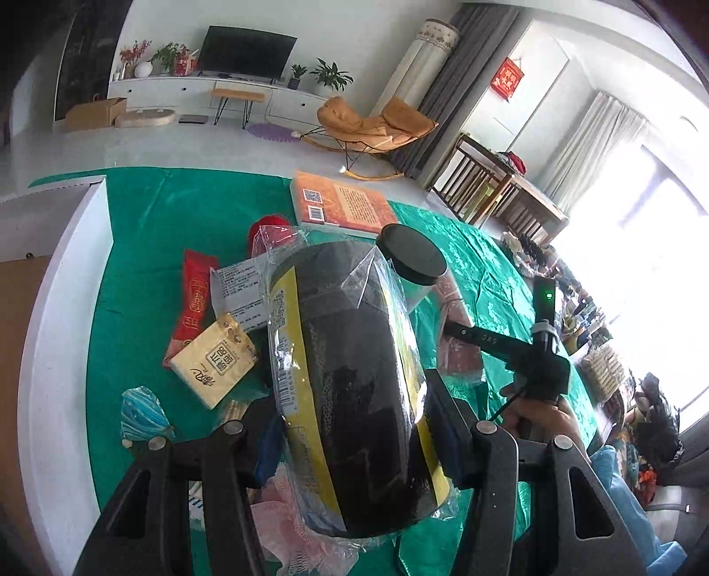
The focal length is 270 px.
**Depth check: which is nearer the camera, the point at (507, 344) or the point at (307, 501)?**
point at (307, 501)

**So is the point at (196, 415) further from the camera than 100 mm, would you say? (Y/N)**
Y

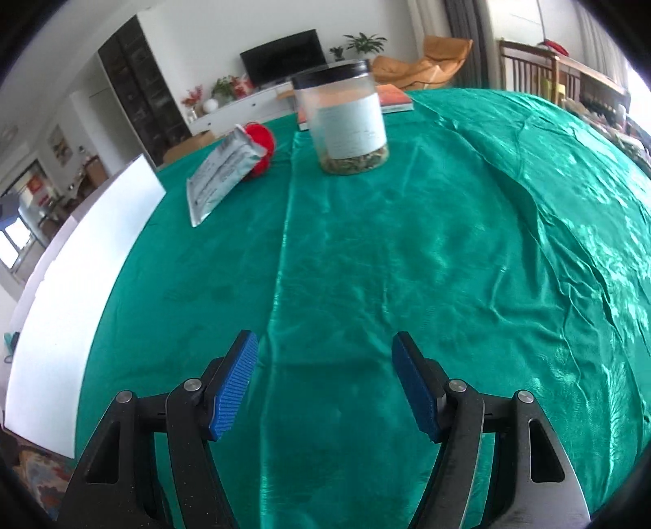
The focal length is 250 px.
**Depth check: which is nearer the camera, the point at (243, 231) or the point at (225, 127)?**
point at (243, 231)

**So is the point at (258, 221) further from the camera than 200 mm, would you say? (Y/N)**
Y

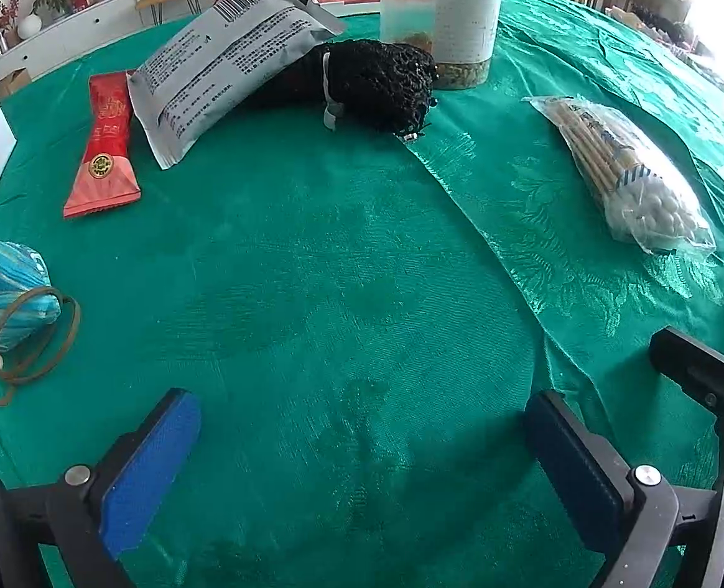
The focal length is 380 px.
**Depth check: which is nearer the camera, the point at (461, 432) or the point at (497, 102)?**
point at (461, 432)

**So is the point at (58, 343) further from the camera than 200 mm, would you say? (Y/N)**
N

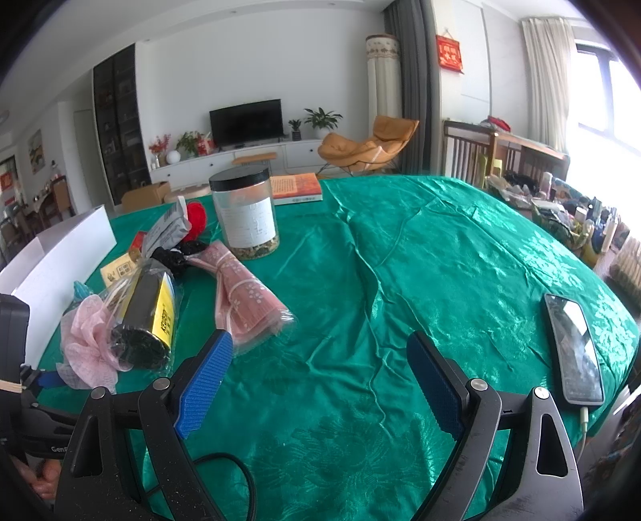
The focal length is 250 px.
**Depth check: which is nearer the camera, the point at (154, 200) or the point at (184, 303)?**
point at (184, 303)

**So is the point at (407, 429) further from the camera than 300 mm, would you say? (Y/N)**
N

